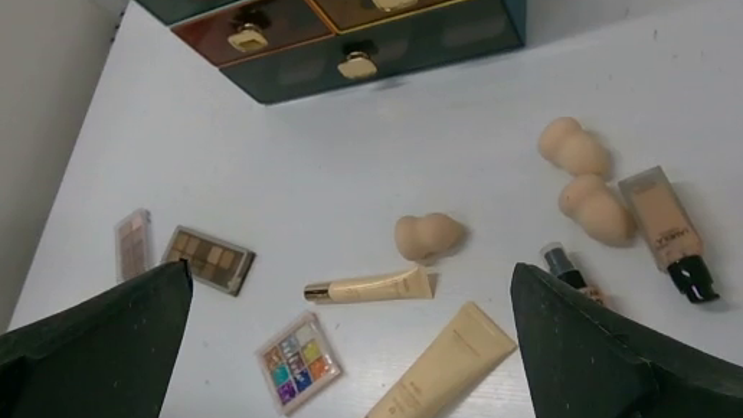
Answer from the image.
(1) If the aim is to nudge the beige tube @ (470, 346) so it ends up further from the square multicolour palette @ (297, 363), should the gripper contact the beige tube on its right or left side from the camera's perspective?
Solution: left
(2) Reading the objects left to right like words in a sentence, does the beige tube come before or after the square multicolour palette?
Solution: after
